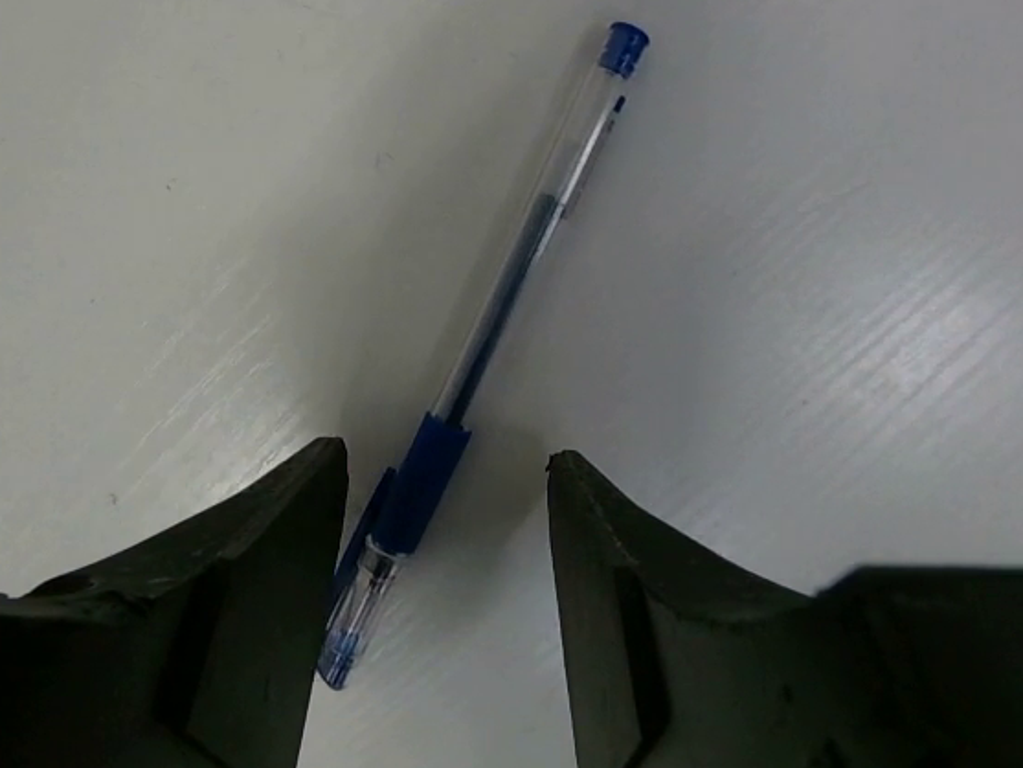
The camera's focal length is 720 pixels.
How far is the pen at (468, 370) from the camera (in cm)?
15.0
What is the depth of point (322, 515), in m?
0.130
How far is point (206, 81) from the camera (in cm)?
14.1
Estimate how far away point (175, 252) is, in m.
0.147
